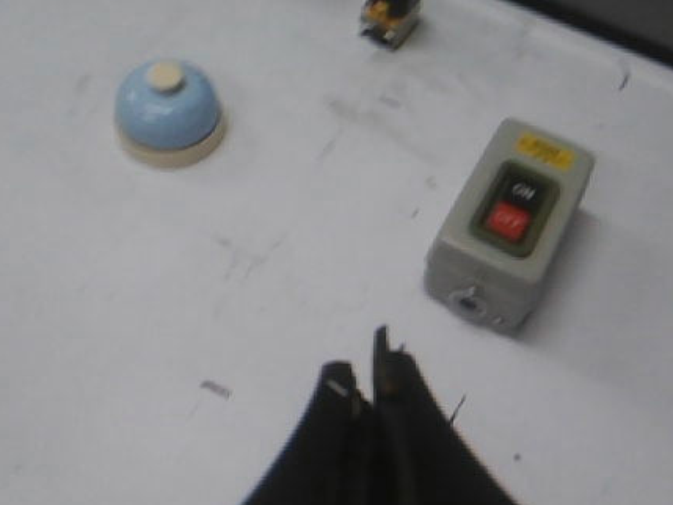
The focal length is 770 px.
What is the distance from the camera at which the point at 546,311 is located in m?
0.412

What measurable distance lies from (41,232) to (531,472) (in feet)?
0.903

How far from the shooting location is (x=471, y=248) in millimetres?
370

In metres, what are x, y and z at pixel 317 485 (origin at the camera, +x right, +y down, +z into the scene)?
(-0.002, 0.024, 0.081)

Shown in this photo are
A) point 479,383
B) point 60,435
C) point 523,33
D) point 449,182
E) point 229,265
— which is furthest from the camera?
point 523,33

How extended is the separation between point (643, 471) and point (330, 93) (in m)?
0.278

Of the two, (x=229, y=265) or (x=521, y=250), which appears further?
(x=229, y=265)

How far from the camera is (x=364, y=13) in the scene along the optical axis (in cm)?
50.0

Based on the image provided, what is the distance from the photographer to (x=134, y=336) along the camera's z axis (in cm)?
38.7

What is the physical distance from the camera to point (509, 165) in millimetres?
395

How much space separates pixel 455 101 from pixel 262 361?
216mm

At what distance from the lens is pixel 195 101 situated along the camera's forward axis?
1.410 ft

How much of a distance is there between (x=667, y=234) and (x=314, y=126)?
0.218 metres

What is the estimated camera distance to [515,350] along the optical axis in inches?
15.69

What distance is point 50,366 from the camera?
0.376 metres

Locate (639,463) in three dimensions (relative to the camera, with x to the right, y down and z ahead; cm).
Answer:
(14.3, 10.0, 37.1)

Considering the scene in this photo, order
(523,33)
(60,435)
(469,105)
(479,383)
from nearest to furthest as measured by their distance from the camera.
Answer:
1. (60,435)
2. (479,383)
3. (469,105)
4. (523,33)

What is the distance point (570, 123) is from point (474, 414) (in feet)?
0.696

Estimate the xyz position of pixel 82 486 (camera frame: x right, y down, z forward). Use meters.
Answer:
(-0.110, 0.101, 0.347)

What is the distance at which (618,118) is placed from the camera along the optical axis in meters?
0.493

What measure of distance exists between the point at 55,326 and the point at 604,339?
0.914ft

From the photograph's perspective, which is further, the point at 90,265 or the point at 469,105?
the point at 469,105
